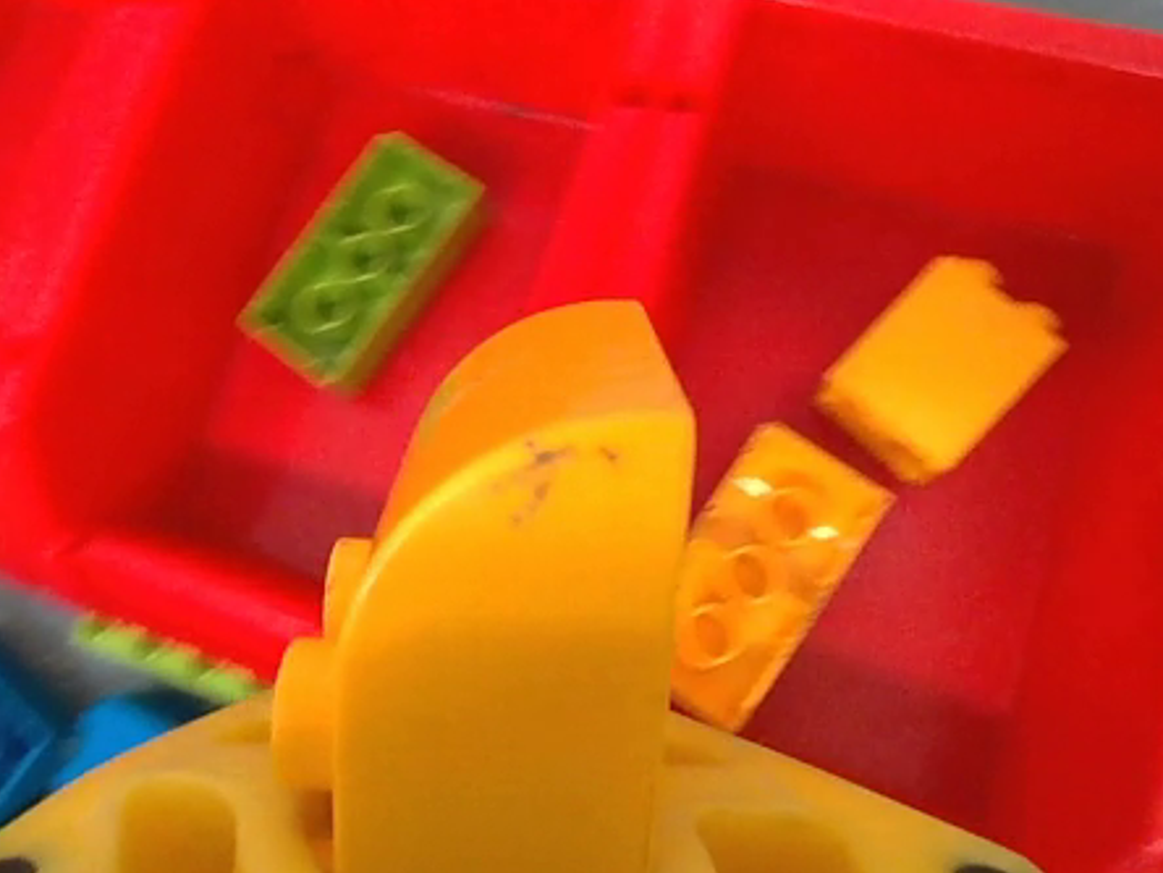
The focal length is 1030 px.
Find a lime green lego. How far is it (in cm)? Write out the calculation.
Location: (404, 211)
Opposite edges: (291, 362), (444, 160)
Span in the image = sqrt((444 - 291)^2 + (362 - 160)^2) = 253 px
True span: about 6.6 cm
Depth = focal length * true span / span in the image = 1030 * 6.6 / 253 = 26.9 cm
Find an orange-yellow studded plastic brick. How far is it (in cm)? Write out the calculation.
Location: (957, 349)
Opposite edges: (886, 313), (999, 418)
Span in the image = sqrt((999 - 886)^2 + (418 - 313)^2) = 154 px
True span: about 3.3 cm
Depth = focal length * true span / span in the image = 1030 * 3.3 / 154 = 22.1 cm
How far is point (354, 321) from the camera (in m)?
0.268
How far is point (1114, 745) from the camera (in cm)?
17.7
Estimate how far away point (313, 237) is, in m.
0.272
